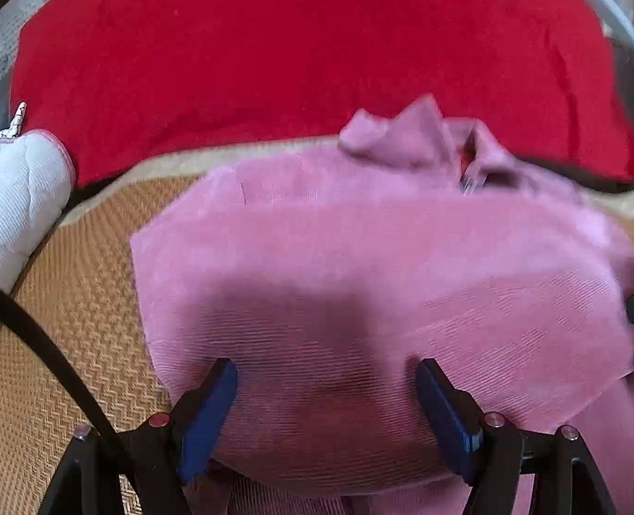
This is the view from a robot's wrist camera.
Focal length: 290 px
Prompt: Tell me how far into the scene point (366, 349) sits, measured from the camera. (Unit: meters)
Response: approx. 0.120 m

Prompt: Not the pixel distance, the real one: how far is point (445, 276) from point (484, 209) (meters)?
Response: approx. 0.080 m

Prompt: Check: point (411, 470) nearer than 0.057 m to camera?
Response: no

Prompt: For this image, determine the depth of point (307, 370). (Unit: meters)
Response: approx. 0.115 m

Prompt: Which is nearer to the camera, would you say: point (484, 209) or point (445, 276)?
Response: point (445, 276)

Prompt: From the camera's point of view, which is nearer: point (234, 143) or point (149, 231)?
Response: point (149, 231)

